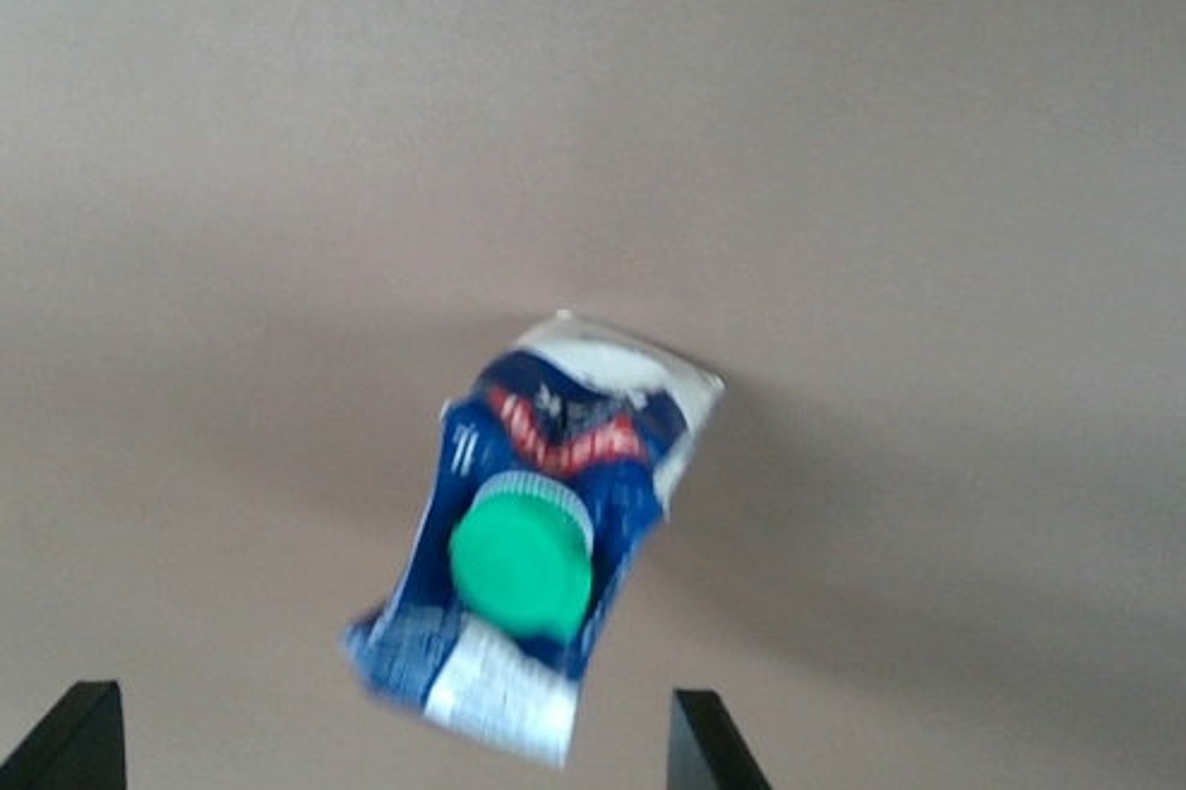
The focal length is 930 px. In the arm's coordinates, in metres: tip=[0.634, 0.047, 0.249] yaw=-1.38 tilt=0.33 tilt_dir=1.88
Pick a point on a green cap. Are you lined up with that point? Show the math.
Green cap: at (522, 572)
Where the gripper would land: (504, 582)
Gap right in the image ~ 0.005 m
Gap up in the image ~ 0.003 m
Image right, in the arm's axes = (cos(yaw), sin(yaw)) = (cos(-1.38), sin(-1.38)) = (0.190, -0.982)
Image up, in the arm's axes = (-sin(yaw), cos(yaw)) = (0.982, 0.190)
Move = gap right * image right + gap up * image up = 0.005 * (0.190, -0.982) + 0.003 * (0.982, 0.190) = (0.004, -0.004) m
Goal = tip + move = (0.634, 0.047) + (0.004, -0.004) = (0.638, 0.043) m
Length of the move = sqrt(0.004**2 + (-0.004)**2) = 0.006 m
Lined up (within 0.02 m)? 0.006 < 0.02, so yes
